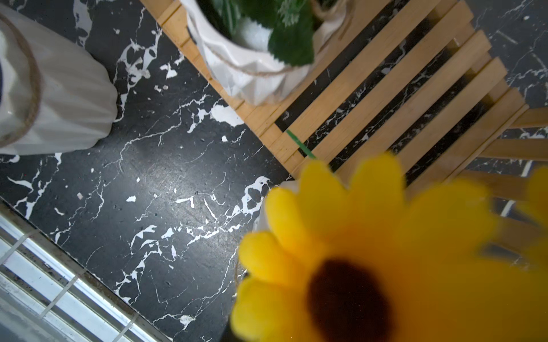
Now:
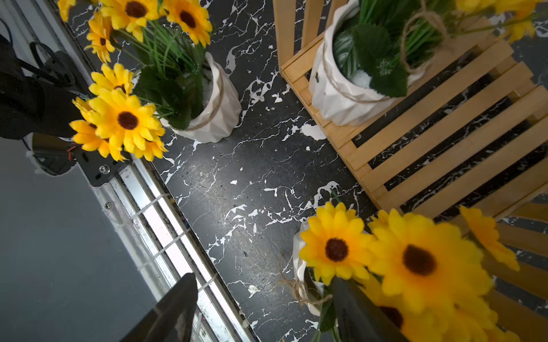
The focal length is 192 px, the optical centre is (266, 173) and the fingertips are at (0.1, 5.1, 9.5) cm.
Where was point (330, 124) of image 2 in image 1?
[243, 104]
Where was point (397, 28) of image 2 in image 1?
out of view
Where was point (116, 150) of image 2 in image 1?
out of view
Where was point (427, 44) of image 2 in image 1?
out of view
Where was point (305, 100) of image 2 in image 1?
[204, 72]
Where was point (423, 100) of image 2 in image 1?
[358, 58]
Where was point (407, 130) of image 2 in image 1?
[342, 100]
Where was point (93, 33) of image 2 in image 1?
out of view
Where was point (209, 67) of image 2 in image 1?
out of view
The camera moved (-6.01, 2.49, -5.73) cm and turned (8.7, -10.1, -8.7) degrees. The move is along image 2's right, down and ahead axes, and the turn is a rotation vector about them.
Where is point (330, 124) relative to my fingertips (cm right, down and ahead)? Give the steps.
Match in image 1: (243, 104)
Lens distortion: small
Corrected for the turn = (243, 104) rotated by (-8.7, 10.1, 8.7) degrees = (285, 135)
Parallax in x = 285 − 330 = -45 px
Pixels from centre = 285 − 266 = 19 px
Depth = (focal length × move right − pixels from centre × move ahead) / parallax = (192 × (-6.01) − 19 × (-5.73)) / (-45) = (-1153.92 − (-108.87)) / (-45) = -1045.05 / (-45) = 23.2 cm
Right of the camera ≈ 7.7 cm
Down from the camera ≈ -5.5 cm
From the fingertips = (right, down, depth) − fingertips = (7.7, -5.5, 23.2) − (0.1, 5.1, 9.5) = (7.6, -10.6, 13.7) cm
Between the fingers? no
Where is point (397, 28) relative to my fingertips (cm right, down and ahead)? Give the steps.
Match in image 1: out of view, so can't triangulate
Depth by eye ≈ 14.2 cm
Right of the camera ≈ 9.8 cm
Down from the camera ≈ -10.0 cm
From the fingertips = (right, down, depth) − fingertips = (9.8, -10.0, 14.2) − (0.1, 5.1, 9.5) = (9.7, -15.1, 4.7) cm
Between the fingers? no
